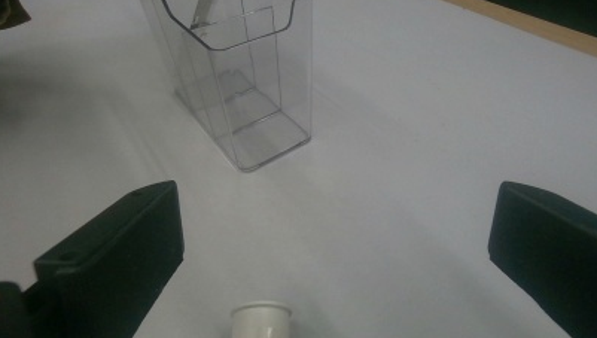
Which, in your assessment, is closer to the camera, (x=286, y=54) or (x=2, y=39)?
(x=286, y=54)

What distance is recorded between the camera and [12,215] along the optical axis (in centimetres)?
19.6

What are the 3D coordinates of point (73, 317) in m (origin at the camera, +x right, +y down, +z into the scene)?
(-0.036, 0.024, 0.051)

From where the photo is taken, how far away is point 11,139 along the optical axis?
243 millimetres

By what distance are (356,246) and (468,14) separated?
13.85 inches

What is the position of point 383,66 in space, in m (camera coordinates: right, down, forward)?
(0.081, -0.098, 0.307)

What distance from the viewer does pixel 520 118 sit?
0.251m

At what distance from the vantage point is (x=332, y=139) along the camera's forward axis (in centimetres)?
23.8

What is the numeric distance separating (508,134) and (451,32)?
170 millimetres

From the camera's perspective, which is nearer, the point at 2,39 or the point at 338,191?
the point at 338,191

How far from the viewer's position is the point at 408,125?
0.812ft

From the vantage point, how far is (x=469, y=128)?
244mm

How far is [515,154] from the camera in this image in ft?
0.737

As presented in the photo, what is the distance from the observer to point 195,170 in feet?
0.719

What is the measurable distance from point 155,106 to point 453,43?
298 mm

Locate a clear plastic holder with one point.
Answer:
(241, 73)

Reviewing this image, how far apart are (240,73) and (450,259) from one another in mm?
148
